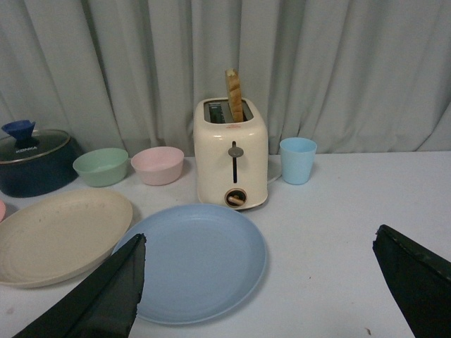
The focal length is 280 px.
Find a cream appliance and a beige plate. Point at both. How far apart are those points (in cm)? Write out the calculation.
Cream appliance: pixel (230, 148), depth ≈ 44.2 cm
Beige plate: pixel (58, 237), depth ≈ 47.1 cm
Gap in the image plane ≈ 32.6 cm
Depth gap = 47.1 - 44.2 = 2.9 cm
Straight-line distance = sqrt(gap in the image plane^2 + depth gap^2) = sqrt(32.6^2 + 2.9^2) = 32.7 cm
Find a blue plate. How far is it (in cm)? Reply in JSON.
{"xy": [206, 251], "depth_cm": 43.4}
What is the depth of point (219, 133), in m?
0.451
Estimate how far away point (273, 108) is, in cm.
63.1
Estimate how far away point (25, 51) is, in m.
0.559
